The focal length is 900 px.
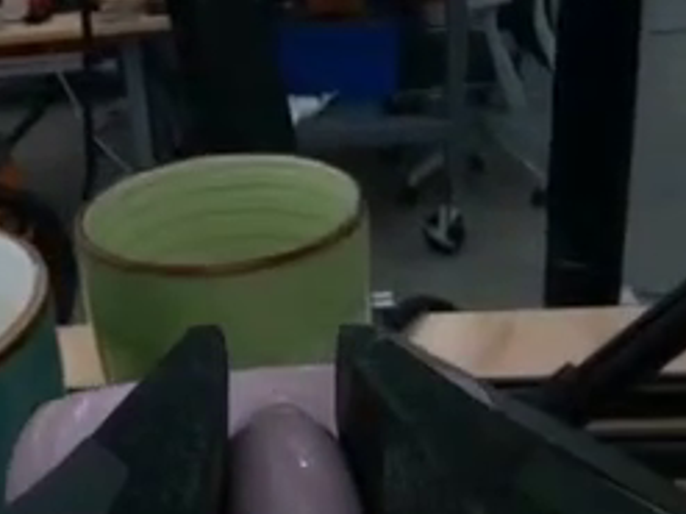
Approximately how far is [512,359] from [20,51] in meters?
2.18

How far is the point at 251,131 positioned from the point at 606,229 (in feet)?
4.31

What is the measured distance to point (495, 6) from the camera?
287.6cm

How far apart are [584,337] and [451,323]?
0.09 metres

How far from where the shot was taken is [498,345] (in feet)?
2.13

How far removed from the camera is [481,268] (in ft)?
7.91

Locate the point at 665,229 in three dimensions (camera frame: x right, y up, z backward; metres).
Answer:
(0.834, 0.077, -2.507)

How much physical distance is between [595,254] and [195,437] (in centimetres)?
166.0

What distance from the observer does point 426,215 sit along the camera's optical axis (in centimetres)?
271.0

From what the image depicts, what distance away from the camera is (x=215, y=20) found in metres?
0.43

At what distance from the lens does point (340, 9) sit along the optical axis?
281.1cm

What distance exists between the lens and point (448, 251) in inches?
98.17

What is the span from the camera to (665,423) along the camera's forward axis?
54.7 cm

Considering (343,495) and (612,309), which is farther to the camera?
(612,309)

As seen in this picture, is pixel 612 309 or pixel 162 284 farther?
pixel 612 309

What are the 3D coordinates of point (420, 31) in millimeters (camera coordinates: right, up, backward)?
(228, 688, -2778)

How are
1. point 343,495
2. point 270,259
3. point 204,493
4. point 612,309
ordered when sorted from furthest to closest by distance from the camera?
1. point 612,309
2. point 270,259
3. point 343,495
4. point 204,493

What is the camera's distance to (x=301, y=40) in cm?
272.1

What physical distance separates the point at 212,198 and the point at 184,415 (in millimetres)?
201

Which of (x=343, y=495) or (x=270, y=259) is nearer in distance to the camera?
(x=343, y=495)

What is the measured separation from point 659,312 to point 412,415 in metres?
0.43

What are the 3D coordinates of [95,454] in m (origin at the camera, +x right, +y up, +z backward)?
(-0.020, -0.016, -0.072)

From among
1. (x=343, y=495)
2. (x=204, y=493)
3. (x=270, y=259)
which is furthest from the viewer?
(x=270, y=259)
